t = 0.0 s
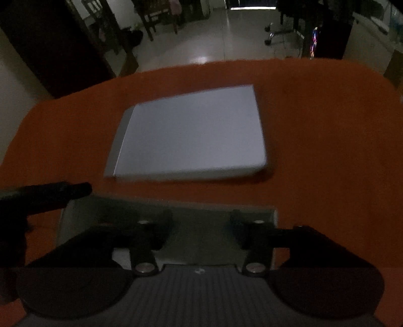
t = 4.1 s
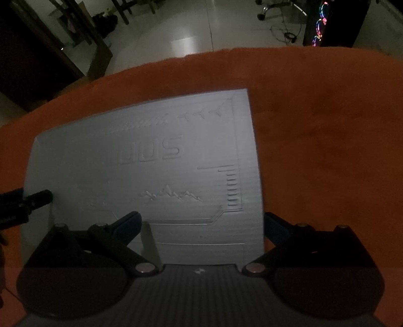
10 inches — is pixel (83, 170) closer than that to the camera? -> Yes.
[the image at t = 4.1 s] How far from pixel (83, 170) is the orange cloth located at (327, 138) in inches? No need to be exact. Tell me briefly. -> Close to 13 inches.
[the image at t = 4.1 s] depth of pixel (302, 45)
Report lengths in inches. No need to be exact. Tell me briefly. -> Around 33 inches.
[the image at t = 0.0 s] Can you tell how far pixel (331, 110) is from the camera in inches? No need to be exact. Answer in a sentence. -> That's 15 inches.
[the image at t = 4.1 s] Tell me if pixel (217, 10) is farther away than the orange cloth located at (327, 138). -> Yes.
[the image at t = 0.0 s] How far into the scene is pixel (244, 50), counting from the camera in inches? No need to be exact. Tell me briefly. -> 52 inches from the camera.
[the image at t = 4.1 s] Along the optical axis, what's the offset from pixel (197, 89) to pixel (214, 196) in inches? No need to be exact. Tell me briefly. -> Estimated -7 inches.
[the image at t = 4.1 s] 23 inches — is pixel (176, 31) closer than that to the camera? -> No.
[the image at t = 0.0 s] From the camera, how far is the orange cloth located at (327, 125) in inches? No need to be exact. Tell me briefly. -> About 15 inches from the camera.
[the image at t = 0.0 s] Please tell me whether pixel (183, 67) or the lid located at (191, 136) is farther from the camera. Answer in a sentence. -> Pixel (183, 67) is the farther one.
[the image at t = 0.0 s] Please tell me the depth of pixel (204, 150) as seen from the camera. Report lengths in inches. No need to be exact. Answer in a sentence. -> Its depth is about 15 inches.
